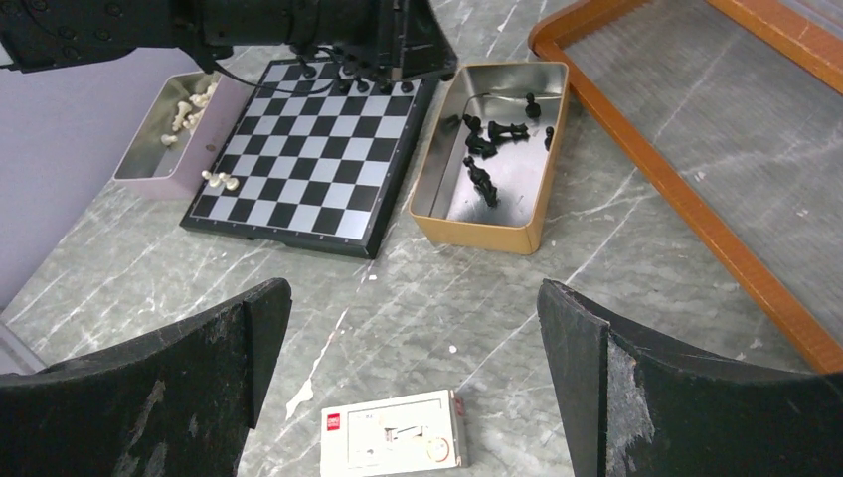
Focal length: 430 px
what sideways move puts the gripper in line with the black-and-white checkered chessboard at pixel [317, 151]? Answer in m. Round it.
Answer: left: 0.13
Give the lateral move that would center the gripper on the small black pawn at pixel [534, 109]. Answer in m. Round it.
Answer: right: 0.12
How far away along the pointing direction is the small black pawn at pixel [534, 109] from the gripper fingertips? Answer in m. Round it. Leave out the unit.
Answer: 0.32
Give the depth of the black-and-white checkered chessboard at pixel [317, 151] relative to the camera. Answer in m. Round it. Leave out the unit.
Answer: 0.52
